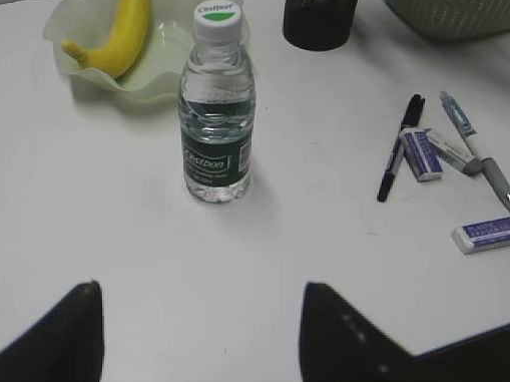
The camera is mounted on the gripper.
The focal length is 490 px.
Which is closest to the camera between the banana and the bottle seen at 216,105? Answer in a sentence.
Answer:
Of the bottle seen at 216,105 and the banana, the one nearer the lens is the bottle.
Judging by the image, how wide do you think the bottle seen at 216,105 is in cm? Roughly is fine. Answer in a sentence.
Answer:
The bottle seen at 216,105 is approximately 5 cm in width.
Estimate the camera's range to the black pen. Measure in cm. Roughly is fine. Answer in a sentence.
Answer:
The distance from the camera to the black pen is 48 cm.
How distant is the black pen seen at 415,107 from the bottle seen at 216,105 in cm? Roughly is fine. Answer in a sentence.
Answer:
The actual distance between the bottle seen at 216,105 and the black pen seen at 415,107 is close to 24 cm.
